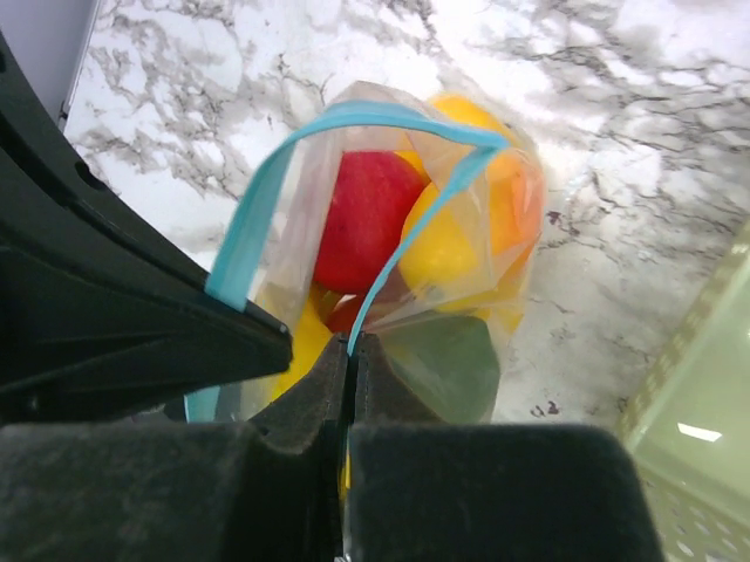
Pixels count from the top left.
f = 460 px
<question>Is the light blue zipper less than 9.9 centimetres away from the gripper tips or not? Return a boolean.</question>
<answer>True</answer>
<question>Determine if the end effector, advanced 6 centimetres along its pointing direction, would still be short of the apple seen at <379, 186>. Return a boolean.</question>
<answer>True</answer>
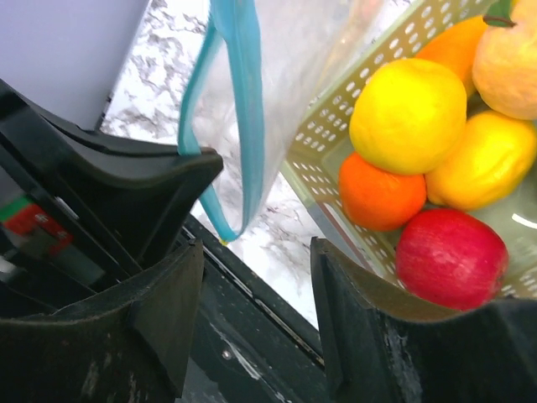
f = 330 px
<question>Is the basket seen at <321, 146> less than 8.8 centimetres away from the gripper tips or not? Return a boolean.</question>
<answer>False</answer>
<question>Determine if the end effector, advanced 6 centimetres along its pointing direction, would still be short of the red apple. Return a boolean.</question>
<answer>False</answer>
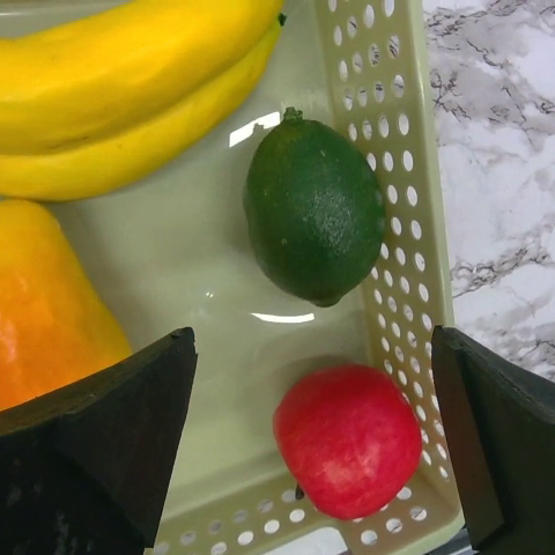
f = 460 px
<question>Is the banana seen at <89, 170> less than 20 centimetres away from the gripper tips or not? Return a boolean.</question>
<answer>True</answer>
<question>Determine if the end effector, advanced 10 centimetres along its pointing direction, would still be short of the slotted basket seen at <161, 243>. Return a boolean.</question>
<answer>False</answer>
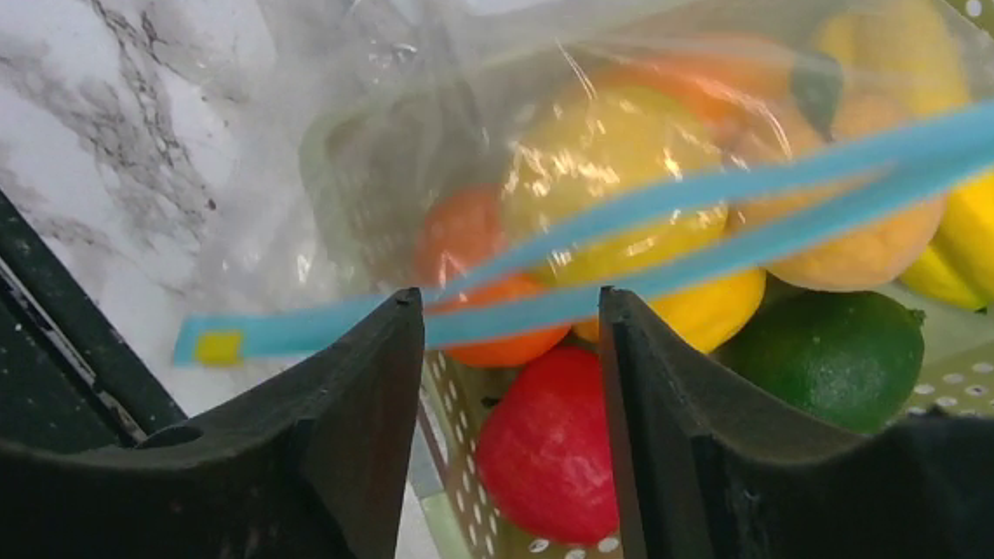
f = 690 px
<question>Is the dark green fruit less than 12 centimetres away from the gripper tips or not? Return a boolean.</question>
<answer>False</answer>
